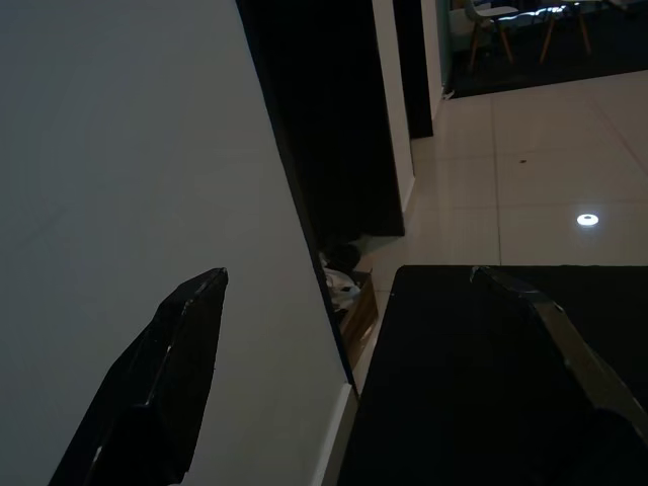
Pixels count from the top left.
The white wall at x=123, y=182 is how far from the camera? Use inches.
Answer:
Close to 15.6 in.
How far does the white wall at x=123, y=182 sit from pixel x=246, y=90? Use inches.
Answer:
10.4 in
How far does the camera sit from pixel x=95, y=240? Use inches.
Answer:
The depth is 14.5 in.
